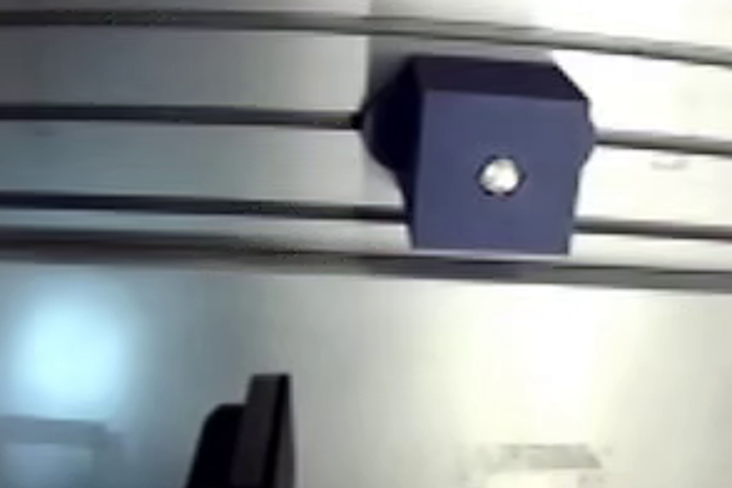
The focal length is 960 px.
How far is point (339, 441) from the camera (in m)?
0.557
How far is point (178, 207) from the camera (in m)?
0.501
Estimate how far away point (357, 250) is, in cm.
51.4
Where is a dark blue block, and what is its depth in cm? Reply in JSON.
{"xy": [466, 113], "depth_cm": 40.8}
